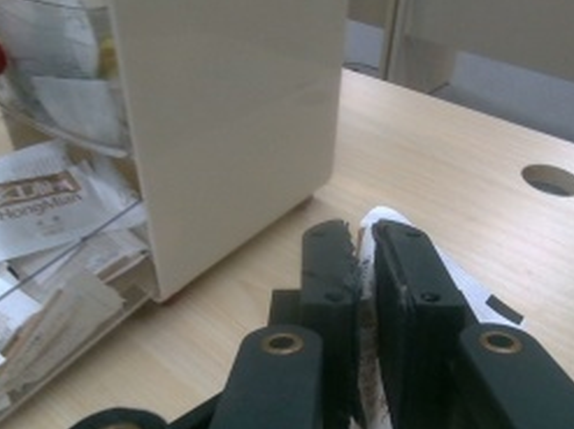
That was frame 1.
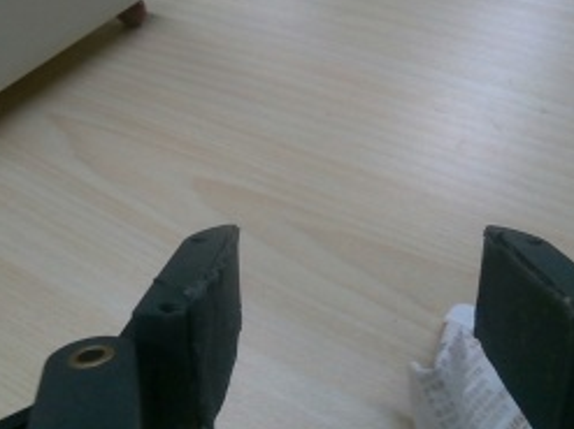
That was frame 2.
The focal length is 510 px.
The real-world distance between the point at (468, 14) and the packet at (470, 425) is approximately 25.0 centimetres.
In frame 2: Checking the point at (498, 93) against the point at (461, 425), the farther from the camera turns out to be the point at (498, 93).
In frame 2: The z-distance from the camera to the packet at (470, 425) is 12.5 centimetres.
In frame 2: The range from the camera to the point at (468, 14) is 29.5 centimetres.
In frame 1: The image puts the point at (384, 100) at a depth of 51.3 centimetres.
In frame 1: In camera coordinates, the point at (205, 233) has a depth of 26.8 centimetres.
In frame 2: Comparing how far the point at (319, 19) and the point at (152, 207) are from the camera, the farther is the point at (319, 19).
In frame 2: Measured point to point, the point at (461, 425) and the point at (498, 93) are 17.2 centimetres apart.
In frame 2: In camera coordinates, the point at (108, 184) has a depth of 20.8 centimetres.
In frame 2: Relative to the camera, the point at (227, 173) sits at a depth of 21.1 centimetres.
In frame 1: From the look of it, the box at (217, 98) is 23.3 centimetres from the camera.
